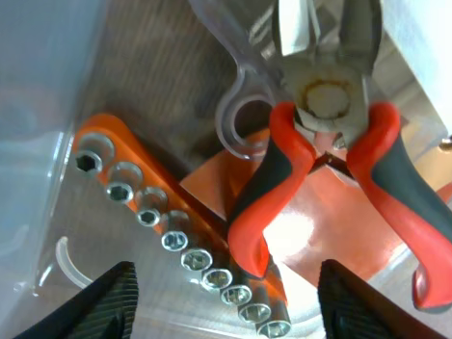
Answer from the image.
Query: Which way, up or down in its own camera frame, should the end effector shift to point directly at the curved black-and-red handle at <408, 203>?
A) down
B) up
Result: B
Query: how much do we translate the arm in the plane normal to the approach direction to target the pliers at <327, 74>
A) right: 0.02 meters / down: 0.06 meters
B) right: 0.02 meters / up: 0.06 meters
C) left: 0.02 meters / down: 0.06 meters
D) left: 0.02 meters / up: 0.06 meters
Result: B
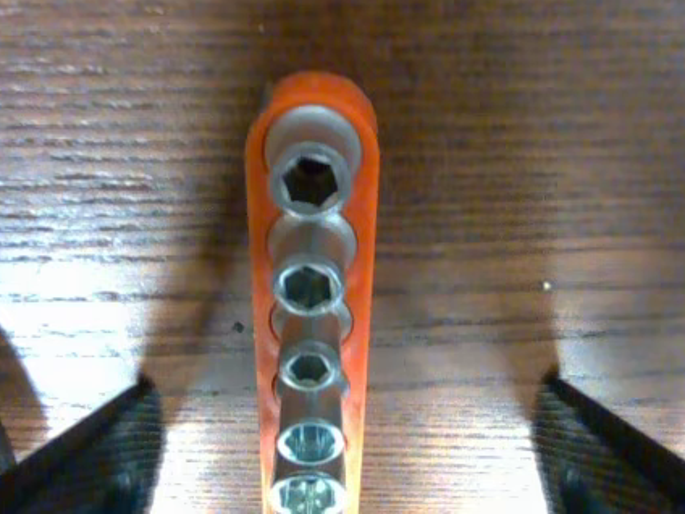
Query: Which way, up or down in its own camera frame, should the end effector shift to point directly at the orange socket rail at <312, 88>?
A) up
B) down
Result: A
